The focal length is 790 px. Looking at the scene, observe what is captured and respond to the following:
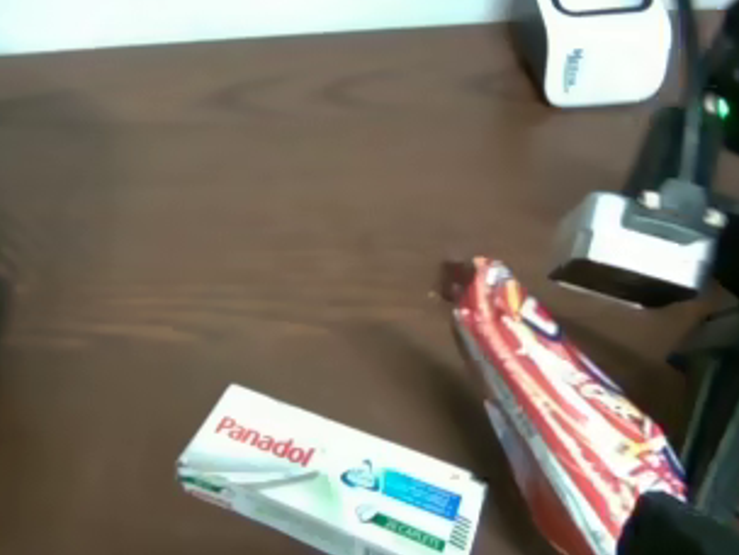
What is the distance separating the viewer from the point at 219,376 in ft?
1.353

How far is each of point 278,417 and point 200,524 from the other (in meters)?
0.059

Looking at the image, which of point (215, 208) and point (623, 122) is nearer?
point (215, 208)

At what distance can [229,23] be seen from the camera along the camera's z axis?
2.171ft

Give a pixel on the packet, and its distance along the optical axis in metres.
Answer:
(562, 424), 0.276 metres

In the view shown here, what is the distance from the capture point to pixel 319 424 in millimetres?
366

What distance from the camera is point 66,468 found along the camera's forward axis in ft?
1.203

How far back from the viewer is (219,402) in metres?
0.374

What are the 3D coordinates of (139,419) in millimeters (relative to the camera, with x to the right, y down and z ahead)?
(-117, 72, 389)

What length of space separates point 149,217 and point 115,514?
212mm

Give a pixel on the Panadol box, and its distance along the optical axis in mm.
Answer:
(331,492), 340 mm

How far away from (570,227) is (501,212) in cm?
25.3

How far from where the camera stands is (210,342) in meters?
0.428

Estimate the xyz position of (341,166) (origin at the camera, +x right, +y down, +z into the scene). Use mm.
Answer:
(-21, -76, 546)

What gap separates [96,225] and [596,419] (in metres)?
0.342

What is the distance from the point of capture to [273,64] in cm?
64.3

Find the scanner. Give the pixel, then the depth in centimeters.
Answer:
(599, 15), 57.2 centimeters

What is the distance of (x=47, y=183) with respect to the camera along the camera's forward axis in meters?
0.522

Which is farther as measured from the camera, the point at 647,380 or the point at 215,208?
the point at 215,208

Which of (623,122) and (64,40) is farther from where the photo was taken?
(64,40)
